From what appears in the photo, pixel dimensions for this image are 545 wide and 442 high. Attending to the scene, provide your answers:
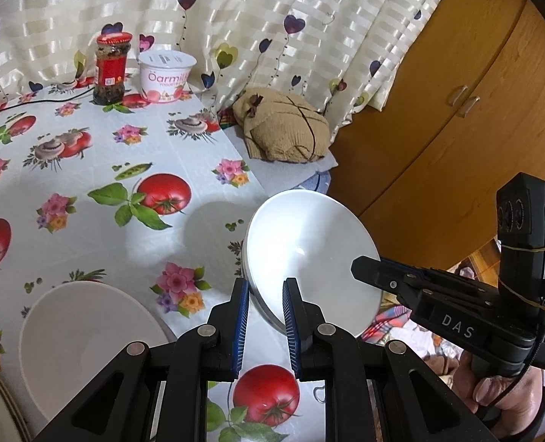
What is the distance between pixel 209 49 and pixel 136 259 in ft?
1.457

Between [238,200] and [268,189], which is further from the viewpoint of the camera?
[268,189]

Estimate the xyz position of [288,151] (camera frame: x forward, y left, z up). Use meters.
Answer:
(0.582, -0.042, 0.178)

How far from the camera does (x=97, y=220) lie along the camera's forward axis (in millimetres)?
202

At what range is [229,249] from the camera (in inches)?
10.03

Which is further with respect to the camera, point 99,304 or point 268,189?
point 268,189

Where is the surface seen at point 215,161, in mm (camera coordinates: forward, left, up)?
(330, 83, 89)

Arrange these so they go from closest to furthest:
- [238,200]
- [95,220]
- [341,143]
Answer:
[95,220] → [238,200] → [341,143]

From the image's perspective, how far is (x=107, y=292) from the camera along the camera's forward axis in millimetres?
118

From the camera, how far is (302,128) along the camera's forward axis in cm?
58.3

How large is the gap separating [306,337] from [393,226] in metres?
0.896

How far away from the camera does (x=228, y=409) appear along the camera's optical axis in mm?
155

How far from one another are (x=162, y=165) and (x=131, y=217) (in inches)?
3.73

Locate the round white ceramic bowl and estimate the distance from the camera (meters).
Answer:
(312, 261), 0.192 meters

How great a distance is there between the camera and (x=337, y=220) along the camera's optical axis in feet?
0.614

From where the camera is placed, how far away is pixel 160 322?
7.06 inches

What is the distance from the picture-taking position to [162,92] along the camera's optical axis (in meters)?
0.350

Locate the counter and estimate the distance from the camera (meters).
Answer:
(75,169), 0.219 meters

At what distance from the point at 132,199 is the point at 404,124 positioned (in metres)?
0.850
